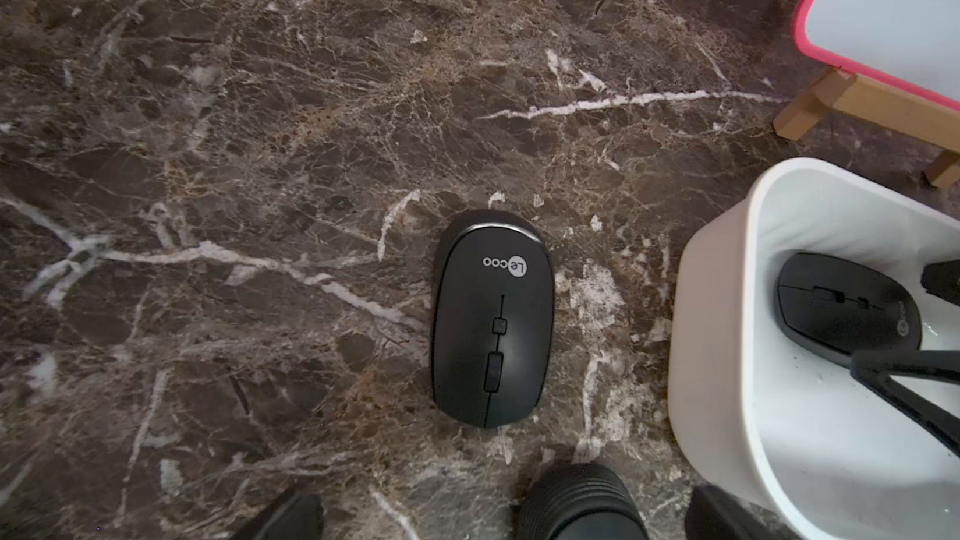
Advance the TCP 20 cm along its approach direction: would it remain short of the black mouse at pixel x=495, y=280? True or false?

False

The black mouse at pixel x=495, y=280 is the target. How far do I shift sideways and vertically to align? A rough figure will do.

Adjust 0 cm to the left and 1 cm up.

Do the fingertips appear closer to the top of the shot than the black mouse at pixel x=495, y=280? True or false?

False.

